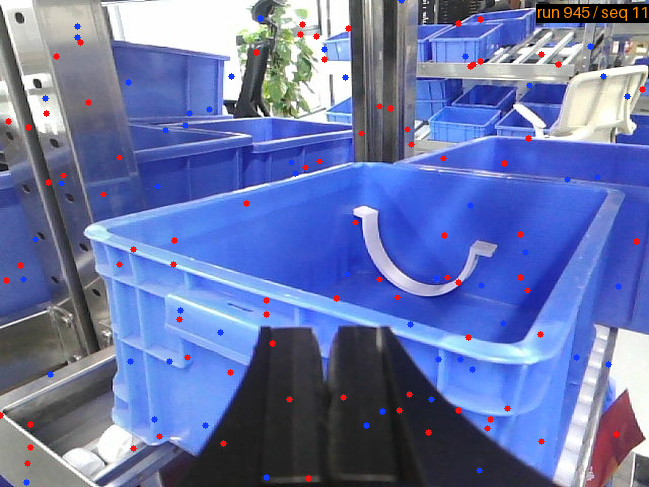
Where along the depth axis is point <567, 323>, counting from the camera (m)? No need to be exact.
0.24
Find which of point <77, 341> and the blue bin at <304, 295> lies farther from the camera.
point <77, 341>
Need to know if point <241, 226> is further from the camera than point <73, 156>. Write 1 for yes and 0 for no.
1
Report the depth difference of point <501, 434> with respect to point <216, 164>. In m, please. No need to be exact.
-0.51
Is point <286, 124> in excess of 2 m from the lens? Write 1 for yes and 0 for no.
0
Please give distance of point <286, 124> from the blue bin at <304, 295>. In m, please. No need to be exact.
1.00
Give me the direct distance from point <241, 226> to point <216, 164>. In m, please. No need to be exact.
0.27
